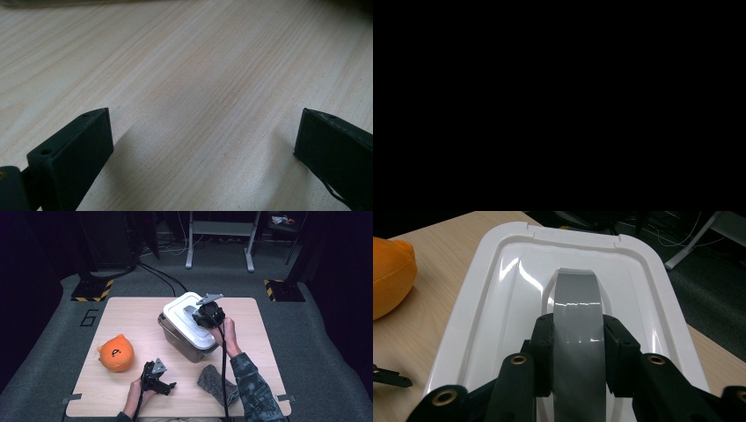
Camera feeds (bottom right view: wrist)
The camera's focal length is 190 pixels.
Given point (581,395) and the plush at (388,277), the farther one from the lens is the plush at (388,277).
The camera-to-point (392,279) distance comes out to 26.5cm.
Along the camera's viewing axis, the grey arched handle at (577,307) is 10.0cm out.
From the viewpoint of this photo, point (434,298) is 33.5cm away.
